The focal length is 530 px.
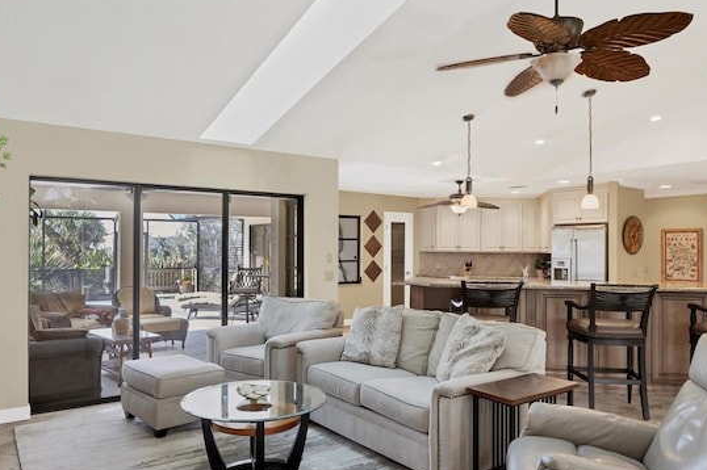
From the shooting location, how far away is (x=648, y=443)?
2282 millimetres

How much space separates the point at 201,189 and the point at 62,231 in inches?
50.7

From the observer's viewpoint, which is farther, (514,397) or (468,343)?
(468,343)

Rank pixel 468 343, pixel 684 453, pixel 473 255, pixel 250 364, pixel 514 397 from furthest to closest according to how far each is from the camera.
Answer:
pixel 473 255, pixel 250 364, pixel 468 343, pixel 514 397, pixel 684 453

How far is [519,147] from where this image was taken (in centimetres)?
645

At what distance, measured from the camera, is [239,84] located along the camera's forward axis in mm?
4170

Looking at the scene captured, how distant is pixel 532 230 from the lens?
9.28 m

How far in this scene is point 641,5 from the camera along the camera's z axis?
3.86 metres

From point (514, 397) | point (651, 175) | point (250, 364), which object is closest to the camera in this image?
point (514, 397)

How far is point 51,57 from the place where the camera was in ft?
11.8

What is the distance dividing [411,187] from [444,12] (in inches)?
193

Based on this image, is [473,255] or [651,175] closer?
[651,175]

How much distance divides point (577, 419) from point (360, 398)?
1420mm

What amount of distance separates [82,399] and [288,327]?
186 centimetres

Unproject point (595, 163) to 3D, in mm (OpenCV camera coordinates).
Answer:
(3076, -907, 6829)

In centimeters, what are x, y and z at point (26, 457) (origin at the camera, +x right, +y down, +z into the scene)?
(-209, 143, 334)

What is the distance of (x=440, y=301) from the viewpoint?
619cm

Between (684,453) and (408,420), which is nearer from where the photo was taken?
(684,453)

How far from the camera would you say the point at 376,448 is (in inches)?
130

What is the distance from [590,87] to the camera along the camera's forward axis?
5.20m

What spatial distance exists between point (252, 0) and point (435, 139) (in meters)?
3.07

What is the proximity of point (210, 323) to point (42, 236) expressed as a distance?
5.75ft

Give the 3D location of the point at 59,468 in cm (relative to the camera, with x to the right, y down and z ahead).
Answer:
(-179, 142, 318)
